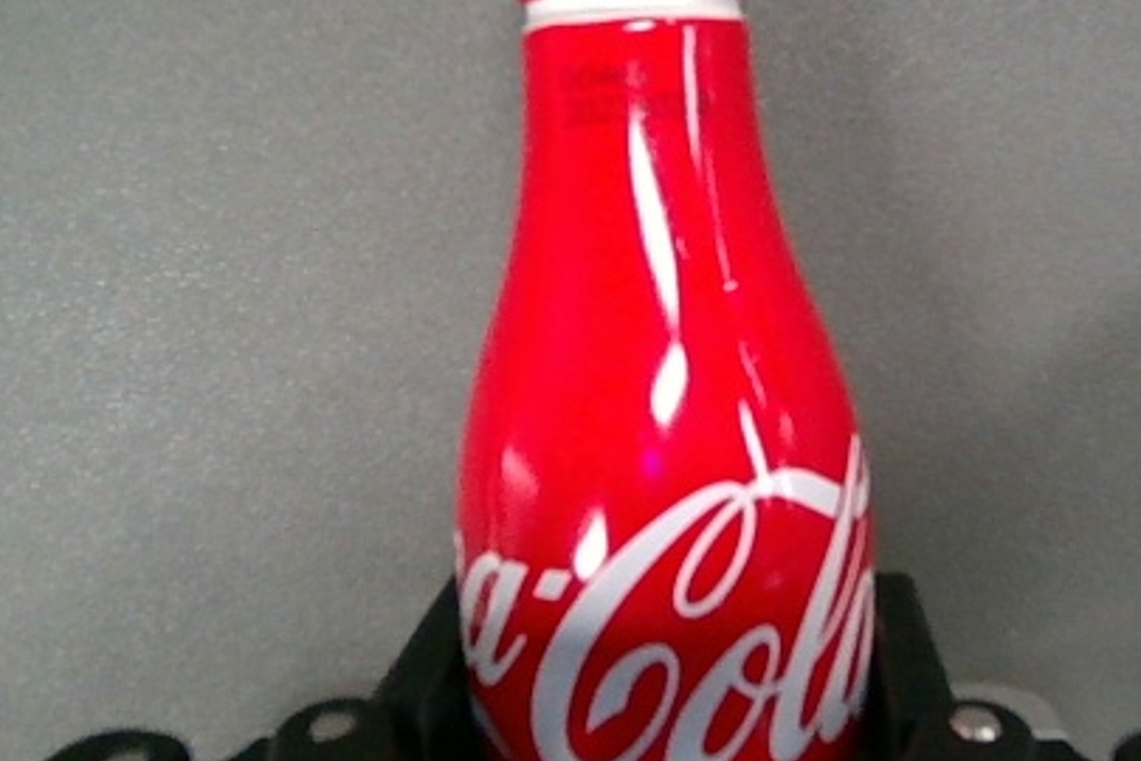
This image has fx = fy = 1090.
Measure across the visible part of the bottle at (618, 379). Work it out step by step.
True size ≈ 4.1 cm
Opposite edges: (477, 379), (840, 379)
Size in pixels = 840 − 477 = 363 px
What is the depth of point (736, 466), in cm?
11.3
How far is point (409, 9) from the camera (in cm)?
15.7
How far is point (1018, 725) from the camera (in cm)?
10.5
